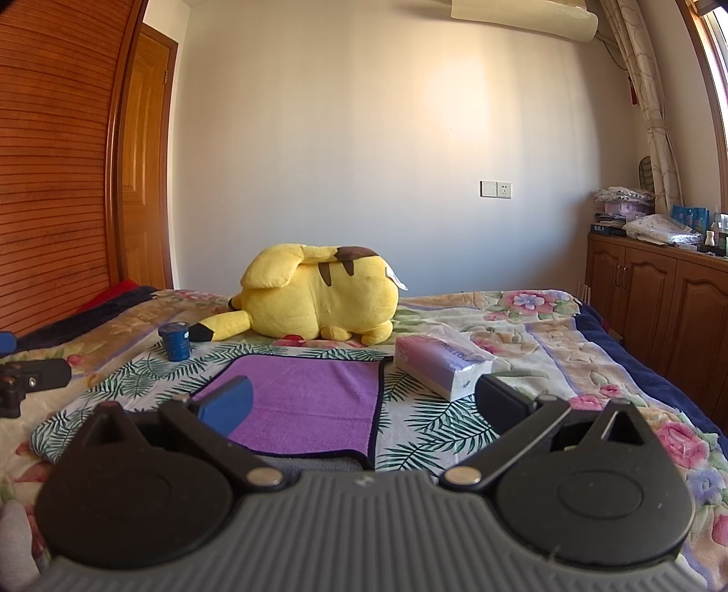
sensor-to-point (195, 230) distance:
6 feet.
farther one between point (122, 127) and point (304, 227):
Point (304, 227).
camera-to-point (235, 81) distance:
5 feet.
point (434, 189) z-depth:
5 feet.
